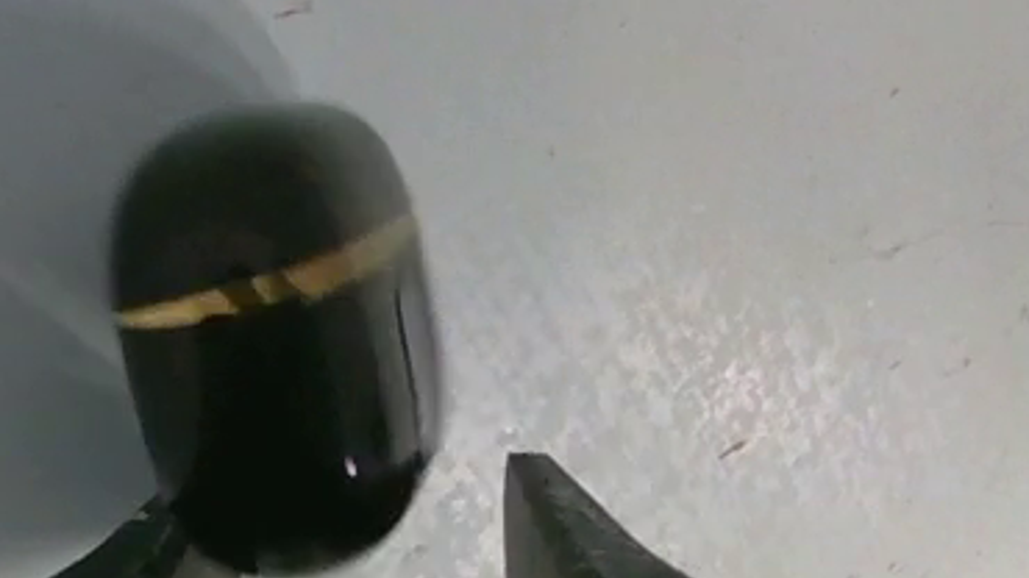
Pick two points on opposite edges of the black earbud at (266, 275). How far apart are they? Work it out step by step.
Physical span ~ 4.2 cm
Edge pixels: (239, 109), (316, 570)
Span in pixels = sqrt((316 - 239)**2 + (570 - 109)**2) = 467 px
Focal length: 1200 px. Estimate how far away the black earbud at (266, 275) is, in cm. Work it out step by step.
Depth = focal length * physical span / span in pixels = 1200 * 4.2 / 467 = 10.8 cm
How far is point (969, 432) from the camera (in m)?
0.28
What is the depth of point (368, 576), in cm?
17.3
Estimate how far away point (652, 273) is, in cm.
19.1
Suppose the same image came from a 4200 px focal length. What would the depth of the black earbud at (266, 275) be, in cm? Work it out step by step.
Depth = focal length * physical span / span in pixels = 4200 * 4.2 / 467 = 37.8 cm
